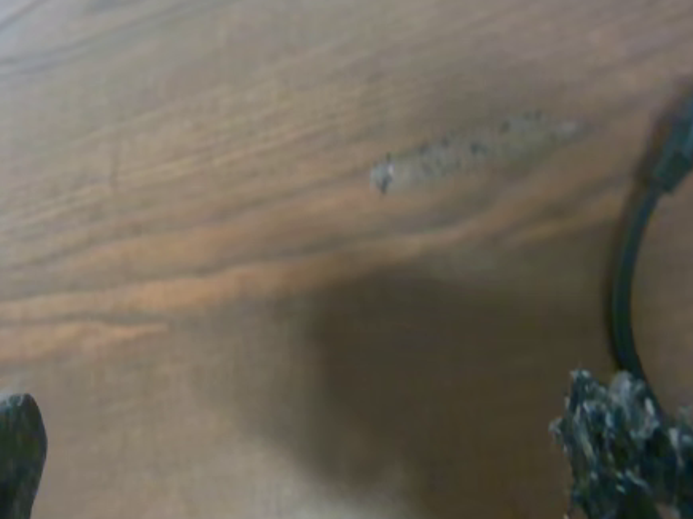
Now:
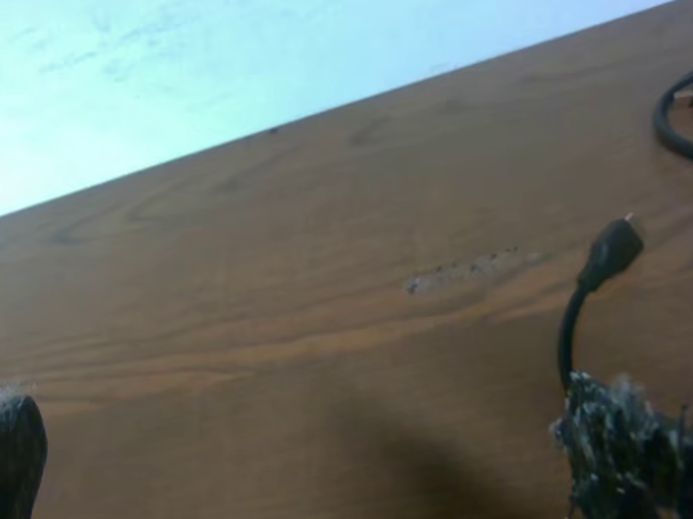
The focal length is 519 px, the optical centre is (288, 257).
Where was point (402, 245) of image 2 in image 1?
[366, 107]
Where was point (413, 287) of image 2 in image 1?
[385, 181]
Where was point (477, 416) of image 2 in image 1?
[487, 409]
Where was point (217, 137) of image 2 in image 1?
out of view
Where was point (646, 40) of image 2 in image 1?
out of view
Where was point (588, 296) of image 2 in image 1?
[660, 203]
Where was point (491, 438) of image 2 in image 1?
[509, 447]
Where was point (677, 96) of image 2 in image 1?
out of view
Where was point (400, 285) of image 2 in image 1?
[366, 178]
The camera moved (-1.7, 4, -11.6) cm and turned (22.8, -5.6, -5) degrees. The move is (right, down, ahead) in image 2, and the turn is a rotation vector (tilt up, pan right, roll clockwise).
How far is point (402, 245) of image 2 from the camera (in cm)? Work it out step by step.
Match in image 1: (366, 107)
Lens distortion: small
With the camera's turn undone = (366, 107) rotated by (-22.8, 5.6, 5) degrees = (420, 326)
Parallax in y = 326 − 245 = 81 px
Pixels from centre = 326 − 257 = 69 px
Depth = (focal length × move down − pixels from centre × move ahead) ÷ parallax = (519 × 4 − 69 × (-11.6)) ÷ 81 = (2076 − (-800.4)) ÷ 81 = 2876.4 ÷ 81 = 35.5 cm
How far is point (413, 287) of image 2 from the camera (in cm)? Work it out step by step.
Match in image 1: (385, 181)
Lens distortion: small
With the camera's turn undone = (385, 181) rotated by (-22.8, 5.6, 5) degrees = (440, 403)
Parallax in y = 403 − 287 = 116 px
Pixels from centre = 403 − 257 = 146 px
Depth = (focal length × move down − pixels from centre × move ahead) ÷ parallax = (519 × 4 − 146 × (-11.6)) ÷ 116 = (2076 − (-1693.6)) ÷ 116 = 3769.6 ÷ 116 = 32.5 cm
